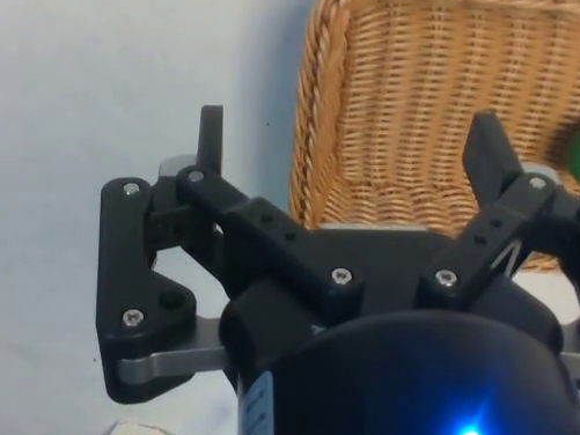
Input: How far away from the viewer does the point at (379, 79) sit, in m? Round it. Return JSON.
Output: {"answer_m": 0.44}
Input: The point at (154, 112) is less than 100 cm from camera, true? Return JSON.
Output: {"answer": true}
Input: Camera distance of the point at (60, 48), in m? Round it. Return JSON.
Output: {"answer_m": 0.44}
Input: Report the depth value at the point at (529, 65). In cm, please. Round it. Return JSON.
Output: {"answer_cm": 44}
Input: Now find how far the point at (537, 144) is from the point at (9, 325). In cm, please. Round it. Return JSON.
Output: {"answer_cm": 44}
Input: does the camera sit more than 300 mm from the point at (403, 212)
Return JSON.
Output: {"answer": true}
